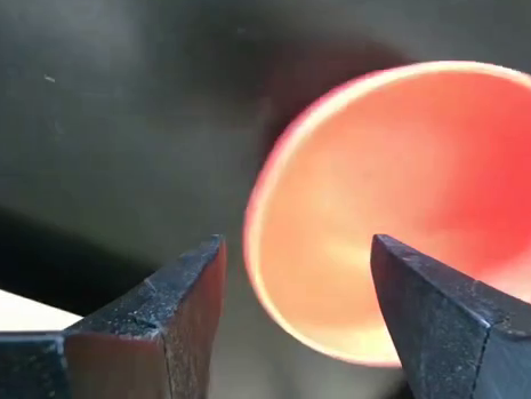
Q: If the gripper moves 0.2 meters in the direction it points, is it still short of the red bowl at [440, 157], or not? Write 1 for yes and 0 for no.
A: 0
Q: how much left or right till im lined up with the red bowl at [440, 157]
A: I'd say 0.077 meters to the right.
